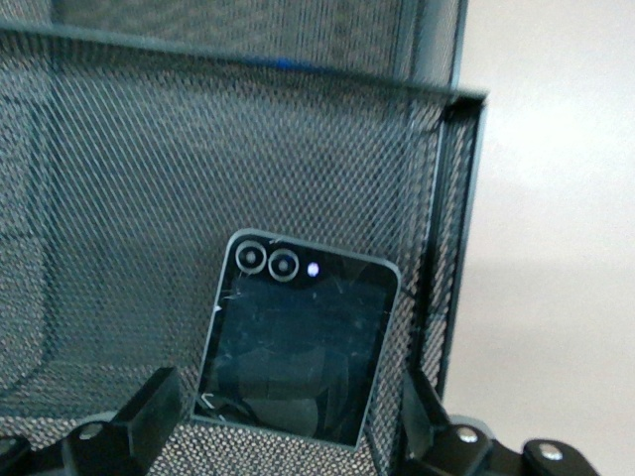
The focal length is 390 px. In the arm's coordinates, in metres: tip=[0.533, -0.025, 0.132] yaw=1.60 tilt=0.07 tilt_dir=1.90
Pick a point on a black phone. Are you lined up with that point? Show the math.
Black phone: pixel (296, 348)
Where the gripper would land: (294, 379)
Gap right in the picture ≈ 0.000 m
Gap up in the picture ≈ 0.016 m
Picture right, in the arm's axes = (cos(yaw), sin(yaw)) = (cos(1.60), sin(1.60)) = (-0.029, 1.000)
Picture up, in the arm's axes = (-sin(yaw), cos(yaw)) = (-1.000, -0.029)
Move = gap right × picture right + gap up × picture up = 0.000 × (-0.029, 1.000) + 0.016 × (-1.000, -0.029) = (-0.016, 0.000) m
Goal = tip + move = (0.533, -0.025) + (-0.016, 0.000) = (0.517, -0.025) m
Length of the move = √((-0.016)² + 0.000²) = 0.016 m
Lined up (within 0.02 m)? 0.016 < 0.02, so yes
